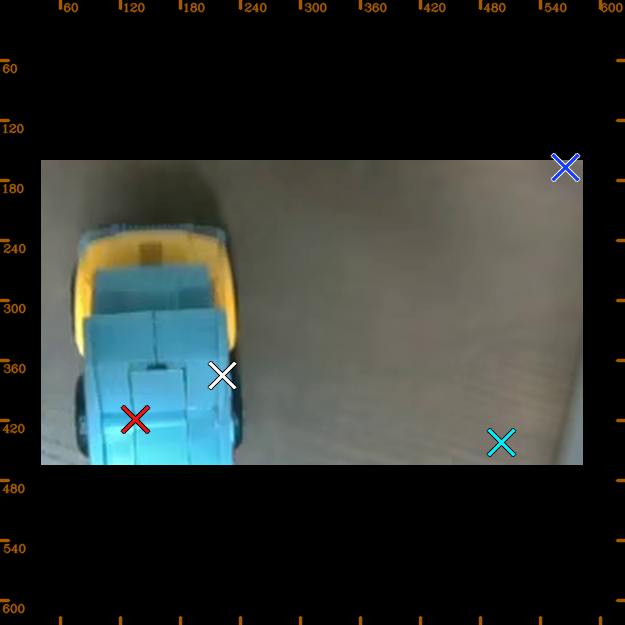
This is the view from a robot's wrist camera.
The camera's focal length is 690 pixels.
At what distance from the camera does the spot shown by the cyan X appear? 0.308 m
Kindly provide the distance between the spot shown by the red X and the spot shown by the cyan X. 0.169 m
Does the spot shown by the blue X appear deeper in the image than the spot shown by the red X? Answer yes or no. yes
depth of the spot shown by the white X 0.208 m
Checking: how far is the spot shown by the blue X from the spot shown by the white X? 0.195 m
